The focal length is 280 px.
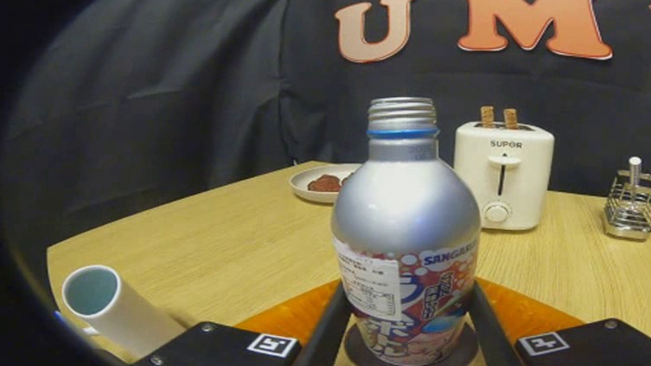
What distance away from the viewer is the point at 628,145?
345mm

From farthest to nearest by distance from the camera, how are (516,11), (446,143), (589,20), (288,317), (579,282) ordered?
(446,143) > (516,11) > (589,20) > (579,282) > (288,317)

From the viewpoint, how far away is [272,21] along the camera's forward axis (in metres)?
0.837

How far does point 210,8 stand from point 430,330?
105.8 centimetres

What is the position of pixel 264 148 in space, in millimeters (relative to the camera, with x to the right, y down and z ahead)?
(-209, -132, 944)

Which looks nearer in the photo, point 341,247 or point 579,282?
point 341,247

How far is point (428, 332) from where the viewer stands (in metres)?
0.108

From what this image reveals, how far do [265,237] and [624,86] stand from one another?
786 millimetres

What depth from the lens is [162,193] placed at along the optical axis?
0.798m

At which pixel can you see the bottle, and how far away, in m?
[405,246], 0.094 m

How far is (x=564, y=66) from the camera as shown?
40.4 cm

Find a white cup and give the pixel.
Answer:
(105, 305)

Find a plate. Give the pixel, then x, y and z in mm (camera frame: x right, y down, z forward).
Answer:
(303, 191), at (-40, 17, 501)

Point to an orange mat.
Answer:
(532,314)

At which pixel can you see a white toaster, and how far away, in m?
(504, 176), 0.297 m

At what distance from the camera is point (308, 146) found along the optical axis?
0.967 meters

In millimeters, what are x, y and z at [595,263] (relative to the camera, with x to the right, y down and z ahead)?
(293, 108, 196)

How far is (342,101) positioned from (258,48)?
378 mm

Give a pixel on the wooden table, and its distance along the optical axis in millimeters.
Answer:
[255, 246], 367 millimeters

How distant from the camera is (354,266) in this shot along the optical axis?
10.9 cm

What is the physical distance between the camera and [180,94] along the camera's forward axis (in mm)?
761

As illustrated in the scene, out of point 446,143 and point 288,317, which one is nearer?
point 288,317

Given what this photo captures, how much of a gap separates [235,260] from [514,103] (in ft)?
2.174
